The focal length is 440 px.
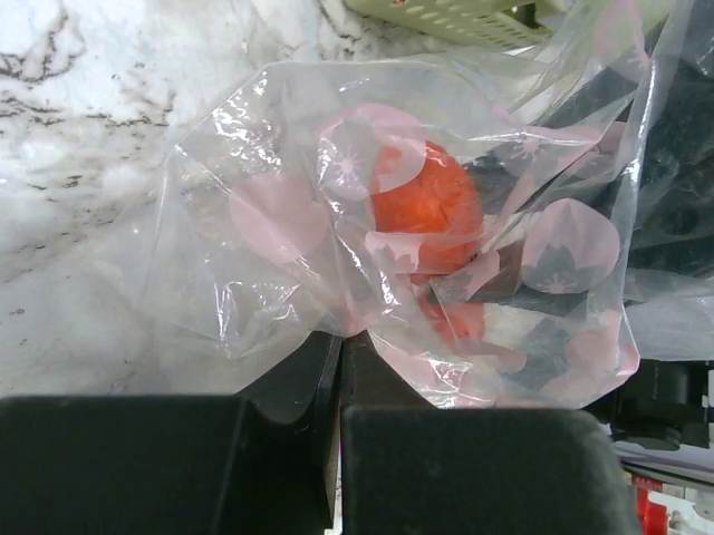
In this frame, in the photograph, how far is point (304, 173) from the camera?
0.152 metres

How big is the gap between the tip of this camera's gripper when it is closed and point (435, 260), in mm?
41

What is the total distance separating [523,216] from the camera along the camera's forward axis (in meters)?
0.156

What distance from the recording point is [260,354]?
150mm

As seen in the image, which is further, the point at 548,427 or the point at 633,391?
the point at 633,391

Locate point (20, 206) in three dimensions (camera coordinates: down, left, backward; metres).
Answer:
(-0.016, 0.084, -0.107)

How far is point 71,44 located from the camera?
0.115 meters

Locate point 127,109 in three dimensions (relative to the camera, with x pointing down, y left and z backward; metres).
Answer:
(-0.048, 0.068, -0.127)

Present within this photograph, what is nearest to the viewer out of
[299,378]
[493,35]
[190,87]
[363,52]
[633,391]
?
[299,378]

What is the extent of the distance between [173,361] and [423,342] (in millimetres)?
84

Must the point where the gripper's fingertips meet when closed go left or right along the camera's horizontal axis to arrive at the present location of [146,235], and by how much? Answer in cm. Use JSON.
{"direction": "left", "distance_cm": 5.9}

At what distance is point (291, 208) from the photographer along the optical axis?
5.86 inches

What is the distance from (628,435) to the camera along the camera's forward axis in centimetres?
39.9

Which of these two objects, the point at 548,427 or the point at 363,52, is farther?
the point at 363,52

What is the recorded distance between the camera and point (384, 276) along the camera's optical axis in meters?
0.148

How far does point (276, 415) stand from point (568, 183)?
0.422ft

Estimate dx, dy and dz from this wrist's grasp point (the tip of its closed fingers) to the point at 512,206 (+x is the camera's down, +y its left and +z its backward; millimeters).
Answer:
(-43, -62, -9)

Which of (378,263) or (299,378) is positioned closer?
(299,378)

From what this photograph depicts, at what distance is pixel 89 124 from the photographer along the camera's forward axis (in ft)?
0.390

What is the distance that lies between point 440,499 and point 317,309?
0.386 ft

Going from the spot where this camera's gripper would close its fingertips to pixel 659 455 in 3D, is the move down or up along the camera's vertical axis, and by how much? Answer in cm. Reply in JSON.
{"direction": "down", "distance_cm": 25.9}

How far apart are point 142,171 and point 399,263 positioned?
87 mm

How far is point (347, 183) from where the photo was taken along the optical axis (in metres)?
0.150

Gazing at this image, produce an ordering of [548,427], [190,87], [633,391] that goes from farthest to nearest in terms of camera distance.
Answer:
[633,391] > [190,87] > [548,427]

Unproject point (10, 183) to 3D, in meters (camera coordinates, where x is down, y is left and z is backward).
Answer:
(-0.022, 0.085, -0.106)

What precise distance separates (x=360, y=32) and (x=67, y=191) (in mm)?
157

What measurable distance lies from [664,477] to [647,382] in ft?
1.317
